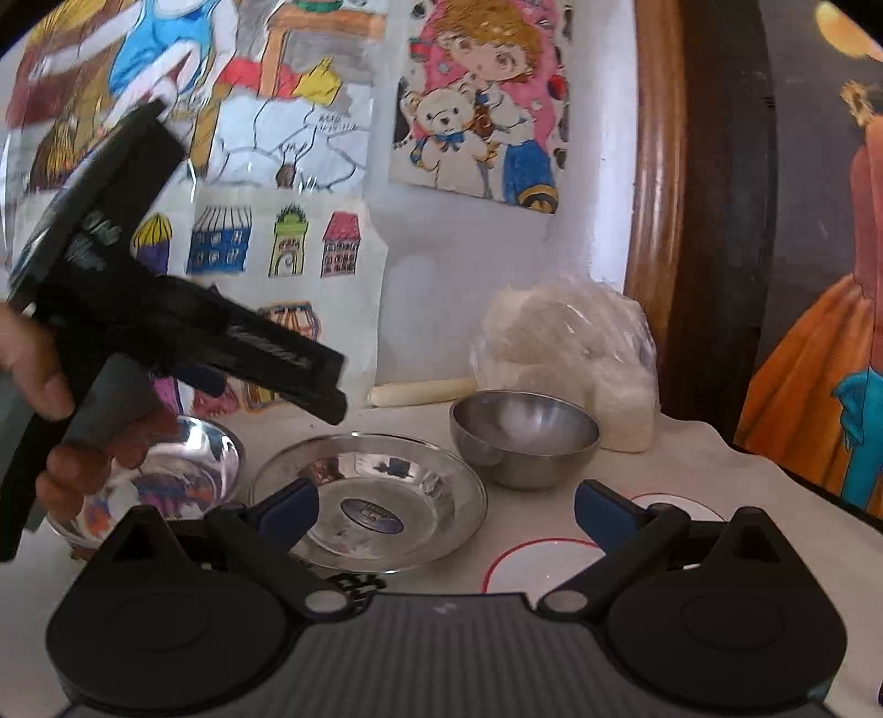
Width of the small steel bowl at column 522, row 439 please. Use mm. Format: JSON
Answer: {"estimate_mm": 112}
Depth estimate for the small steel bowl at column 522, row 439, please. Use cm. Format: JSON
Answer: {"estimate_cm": 35.4}
